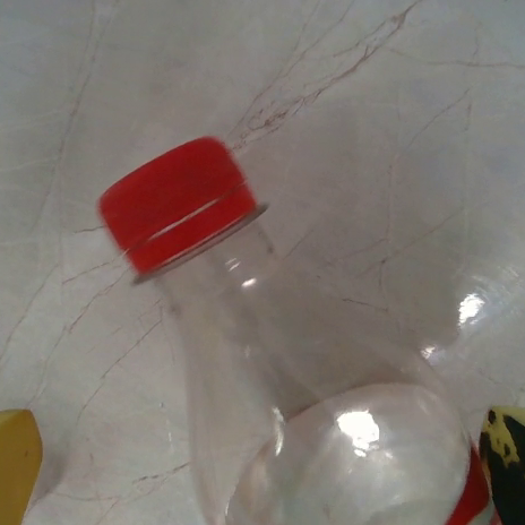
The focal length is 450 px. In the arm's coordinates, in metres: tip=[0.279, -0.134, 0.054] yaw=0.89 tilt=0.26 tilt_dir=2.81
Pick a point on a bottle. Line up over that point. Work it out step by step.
Bottle: pixel (361, 466)
Spot straight below the gripper: (269, 356)
Offset right in the image ≈ 0.024 m
Offset up in the image ≈ -0.017 m
Image right, in the arm's axes = (cos(yaw), sin(yaw)) = (cos(0.89), sin(0.89)) = (0.629, 0.777)
Image up, in the arm's axes = (-sin(yaw), cos(yaw)) = (-0.777, 0.629)
Move = offset right * image right + offset up * image up = 0.024 * (0.629, 0.777) + (-0.017) * (-0.777, 0.629) = (0.028, 0.008) m
Target = tip + move = (0.279, -0.134) + (0.028, 0.008) = (0.307, -0.126) m
Length of the move = sqrt(0.028^2 + 0.008^2) = 0.029 m
Lined up before the move (within 0.02 m)? 0.029 >= 0.02, so no
